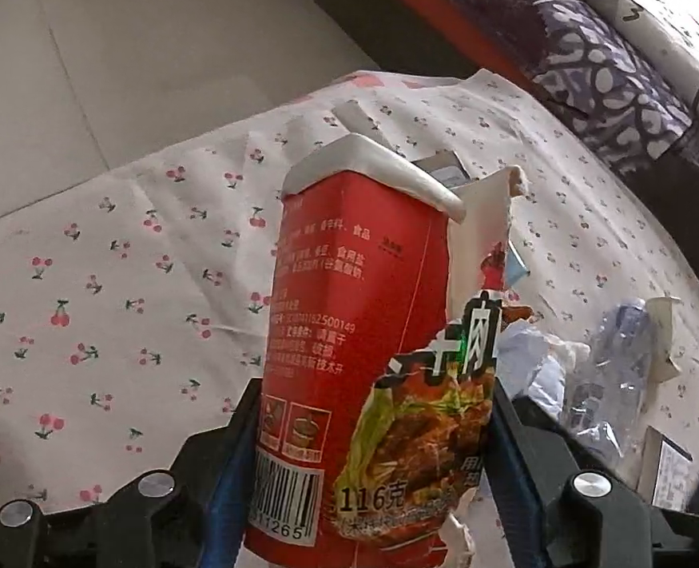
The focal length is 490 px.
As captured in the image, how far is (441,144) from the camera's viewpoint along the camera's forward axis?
1.482 ft

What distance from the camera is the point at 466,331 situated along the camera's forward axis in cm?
10.0

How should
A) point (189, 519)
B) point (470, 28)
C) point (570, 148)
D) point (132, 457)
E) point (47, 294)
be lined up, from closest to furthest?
point (189, 519), point (132, 457), point (47, 294), point (570, 148), point (470, 28)

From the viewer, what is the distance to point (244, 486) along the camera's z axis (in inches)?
3.56

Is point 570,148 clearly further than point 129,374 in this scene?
Yes

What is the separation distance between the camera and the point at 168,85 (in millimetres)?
744

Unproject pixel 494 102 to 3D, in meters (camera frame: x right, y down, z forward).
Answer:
(0.177, -0.223, 0.558)

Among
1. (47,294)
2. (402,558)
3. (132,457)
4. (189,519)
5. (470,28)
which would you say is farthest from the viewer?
(470,28)

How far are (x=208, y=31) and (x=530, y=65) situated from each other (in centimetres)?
60.6

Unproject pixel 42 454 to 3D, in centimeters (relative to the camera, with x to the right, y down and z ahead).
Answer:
(-16.8, 9.4, 22.0)

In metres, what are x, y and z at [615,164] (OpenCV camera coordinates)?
(0.386, -0.173, 0.629)

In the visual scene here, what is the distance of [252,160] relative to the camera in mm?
367

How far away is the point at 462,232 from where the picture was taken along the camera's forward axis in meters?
0.105

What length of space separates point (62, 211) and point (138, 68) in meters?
0.580

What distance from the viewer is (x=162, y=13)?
0.830 m

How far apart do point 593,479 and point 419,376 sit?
0.039m

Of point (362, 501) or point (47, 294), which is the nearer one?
point (362, 501)

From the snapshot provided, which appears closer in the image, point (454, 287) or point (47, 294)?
point (454, 287)

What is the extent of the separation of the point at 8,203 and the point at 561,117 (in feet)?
2.653

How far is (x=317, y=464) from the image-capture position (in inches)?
3.52

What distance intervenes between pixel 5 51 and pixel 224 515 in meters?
0.938

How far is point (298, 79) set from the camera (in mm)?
871

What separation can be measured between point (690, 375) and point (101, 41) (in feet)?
3.382
